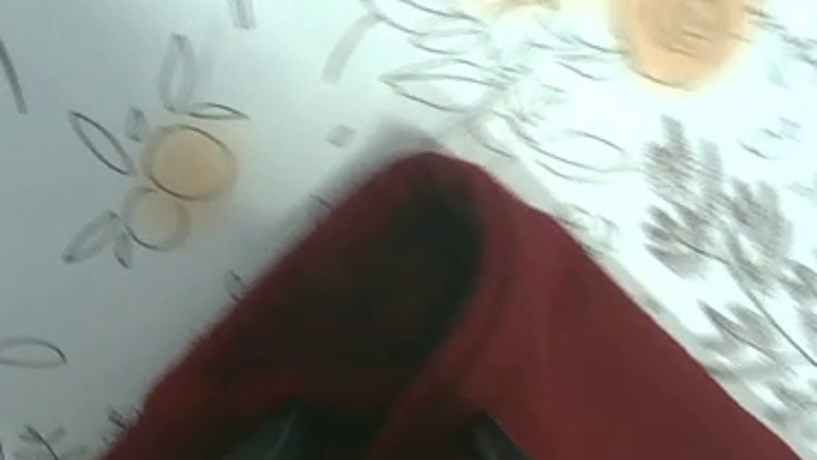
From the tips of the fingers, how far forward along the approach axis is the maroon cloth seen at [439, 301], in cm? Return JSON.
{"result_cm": 1.5}

